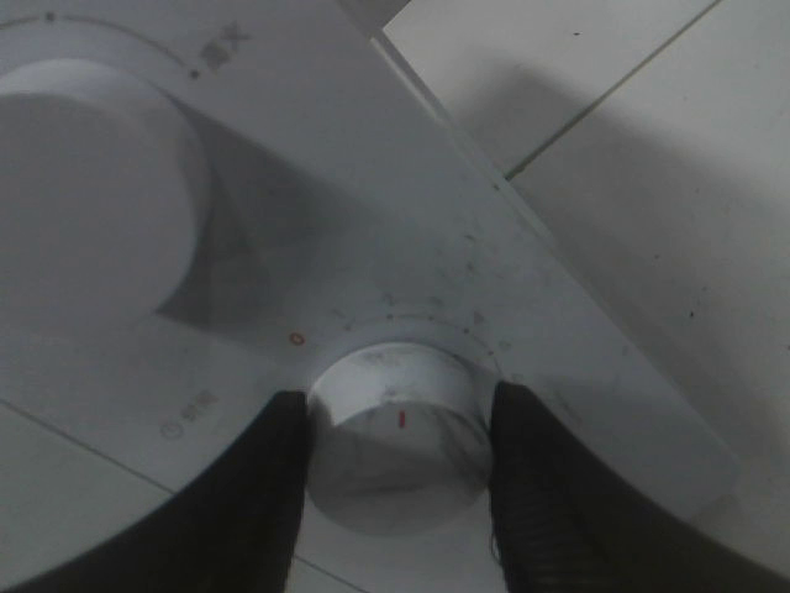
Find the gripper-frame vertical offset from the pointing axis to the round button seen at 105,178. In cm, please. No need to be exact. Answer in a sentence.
Jog 5 cm up.
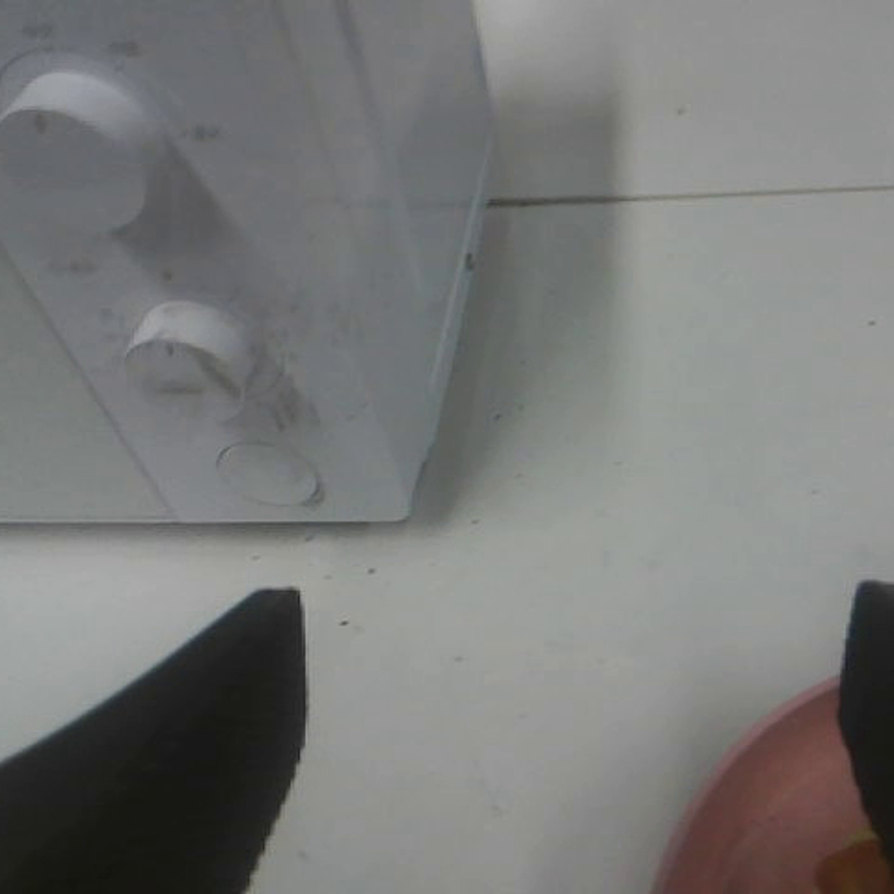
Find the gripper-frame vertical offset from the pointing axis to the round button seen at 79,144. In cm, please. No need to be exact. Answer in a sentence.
Jog 5 cm up.
